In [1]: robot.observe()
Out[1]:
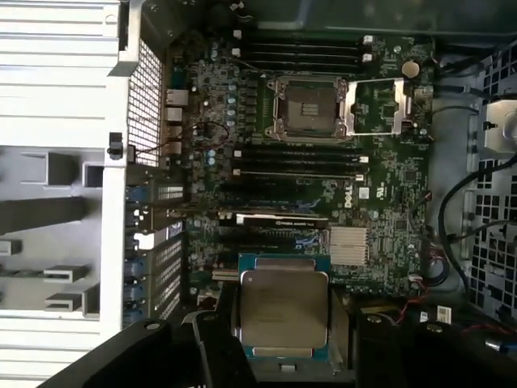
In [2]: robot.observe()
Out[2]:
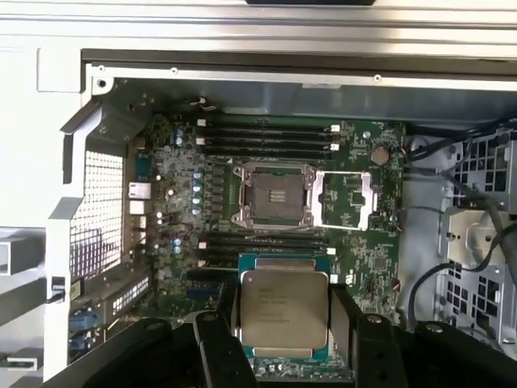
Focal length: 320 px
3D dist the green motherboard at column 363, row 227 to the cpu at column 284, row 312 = 8.1 in.
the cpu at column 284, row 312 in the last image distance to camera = 6.1 in.
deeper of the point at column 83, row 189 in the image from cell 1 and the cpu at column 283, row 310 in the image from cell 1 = The point at column 83, row 189 in the image from cell 1.
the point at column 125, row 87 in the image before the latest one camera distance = 9.0 in.
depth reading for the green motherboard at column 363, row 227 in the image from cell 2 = 13.3 in.
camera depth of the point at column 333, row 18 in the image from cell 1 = 13.7 in.
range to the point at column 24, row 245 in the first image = 15.9 in.
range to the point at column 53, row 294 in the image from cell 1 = 15.9 in.
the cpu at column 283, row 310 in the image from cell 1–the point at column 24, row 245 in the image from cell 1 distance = 15.6 in.
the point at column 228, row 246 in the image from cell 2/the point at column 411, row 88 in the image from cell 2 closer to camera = The point at column 411, row 88 in the image from cell 2.
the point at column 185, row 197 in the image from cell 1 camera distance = 14.8 in.
